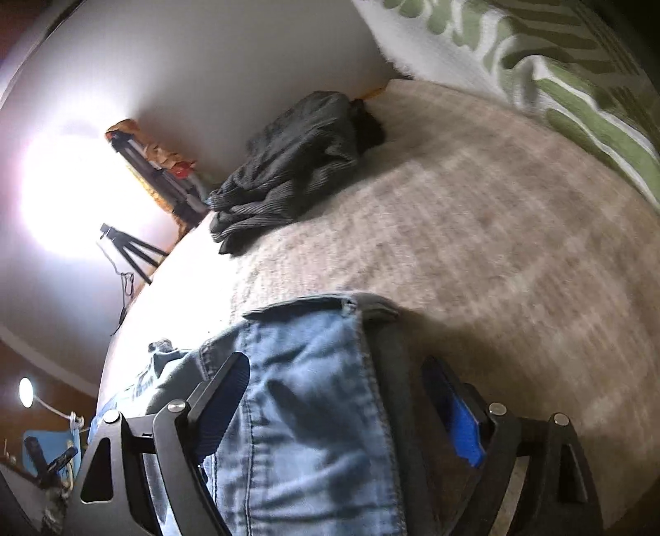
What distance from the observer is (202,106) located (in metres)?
0.355

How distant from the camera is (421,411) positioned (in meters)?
0.103

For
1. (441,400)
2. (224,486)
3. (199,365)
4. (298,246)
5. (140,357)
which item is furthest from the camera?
(140,357)

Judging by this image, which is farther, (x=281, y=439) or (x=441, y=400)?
(x=281, y=439)

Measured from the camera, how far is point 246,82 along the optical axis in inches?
13.45

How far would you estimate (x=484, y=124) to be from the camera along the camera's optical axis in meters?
0.174

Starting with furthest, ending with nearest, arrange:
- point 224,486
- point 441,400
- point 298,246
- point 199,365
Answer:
point 298,246
point 199,365
point 224,486
point 441,400

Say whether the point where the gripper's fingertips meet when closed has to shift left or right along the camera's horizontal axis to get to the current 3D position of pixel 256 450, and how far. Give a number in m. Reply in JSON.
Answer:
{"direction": "left", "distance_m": 0.045}

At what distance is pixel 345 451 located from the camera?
0.325 ft

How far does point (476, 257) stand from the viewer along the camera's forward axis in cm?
12.7

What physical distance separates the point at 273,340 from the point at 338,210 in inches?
5.24

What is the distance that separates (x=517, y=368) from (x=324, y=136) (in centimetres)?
23.5

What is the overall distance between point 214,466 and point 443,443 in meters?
0.142

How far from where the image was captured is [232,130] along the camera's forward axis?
1.348 ft

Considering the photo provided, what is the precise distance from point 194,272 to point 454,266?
1.146 ft

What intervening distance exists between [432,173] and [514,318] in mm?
134

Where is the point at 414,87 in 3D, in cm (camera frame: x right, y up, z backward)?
(12.3, 29.4, -27.9)

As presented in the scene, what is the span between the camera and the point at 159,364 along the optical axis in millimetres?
207

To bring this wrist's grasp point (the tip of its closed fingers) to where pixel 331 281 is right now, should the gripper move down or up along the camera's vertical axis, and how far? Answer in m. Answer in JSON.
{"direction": "up", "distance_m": 0.039}

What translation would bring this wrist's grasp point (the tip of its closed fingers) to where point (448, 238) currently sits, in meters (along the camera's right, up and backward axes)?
(0.071, 0.065, -0.015)

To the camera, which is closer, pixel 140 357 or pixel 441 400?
pixel 441 400

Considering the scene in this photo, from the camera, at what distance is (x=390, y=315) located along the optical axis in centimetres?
12.7

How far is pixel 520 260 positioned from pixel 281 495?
0.179 m

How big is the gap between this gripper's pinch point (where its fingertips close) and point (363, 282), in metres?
0.055

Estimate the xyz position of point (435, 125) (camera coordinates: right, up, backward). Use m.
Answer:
(0.109, 0.168, -0.213)

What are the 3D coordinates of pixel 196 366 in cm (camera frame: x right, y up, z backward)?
(-9.4, -5.7, -15.1)

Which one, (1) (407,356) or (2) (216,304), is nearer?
(1) (407,356)
